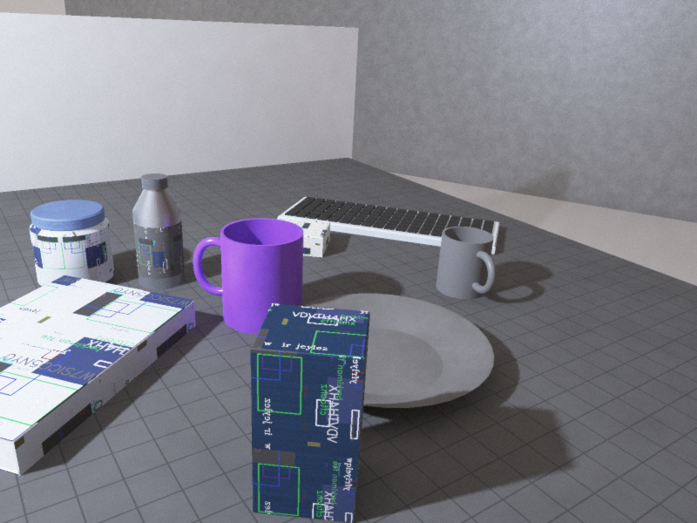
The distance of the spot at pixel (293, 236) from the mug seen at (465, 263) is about 8.7 in.
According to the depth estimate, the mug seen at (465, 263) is 29.3 in from the camera.
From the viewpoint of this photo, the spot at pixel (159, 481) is 17.5 in away.
